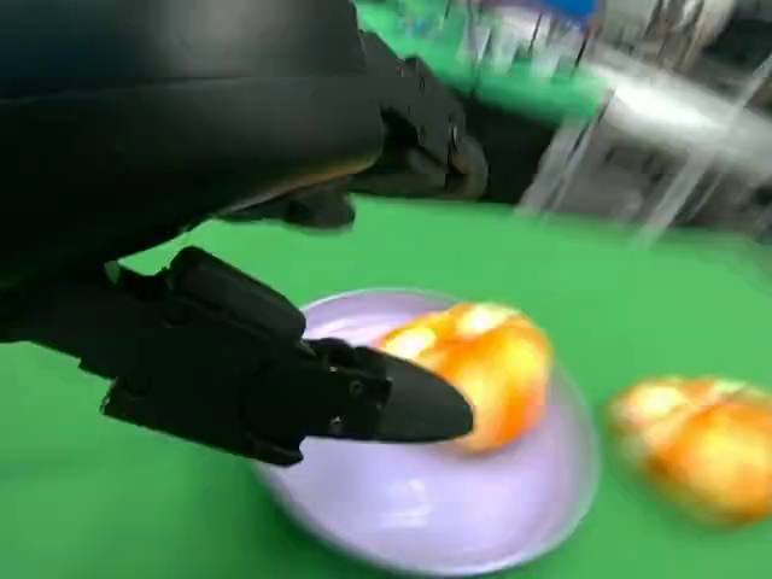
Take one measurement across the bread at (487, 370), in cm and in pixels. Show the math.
True size ~ 10.5 cm
Edge pixels: (438, 312), (533, 425)
Apparent size = sqrt((533 - 438)**2 + (425 - 312)**2) = 148 px
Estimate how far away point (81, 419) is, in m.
0.245
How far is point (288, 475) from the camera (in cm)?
23.7
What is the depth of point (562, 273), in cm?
48.5
